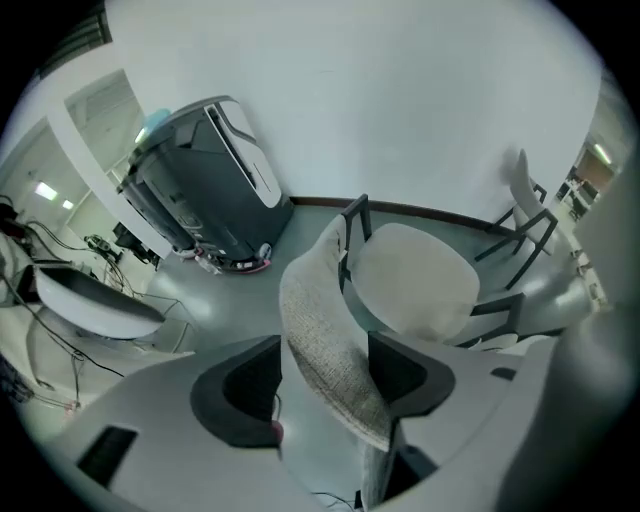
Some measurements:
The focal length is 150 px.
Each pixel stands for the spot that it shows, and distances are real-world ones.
The direct distance between the point at column 228, row 158 and the point at column 315, row 236 works out to 747 mm.
Measured from the camera, the point at column 428, row 157 is 727 mm away.
Between the point at column 315, row 236 and the point at column 244, row 333, the one that comes first in depth is the point at column 244, row 333.
The picture puts the point at column 228, row 158 at a depth of 641 mm.
In the comparison between the point at column 348, row 177 and the point at column 248, row 165, the closer to the camera is the point at column 248, row 165.
In this image, the depth of the point at column 281, row 265 is roughly 1015 mm.
The point at column 281, row 265 lies at a distance from the point at column 348, row 177 of about 801 mm.
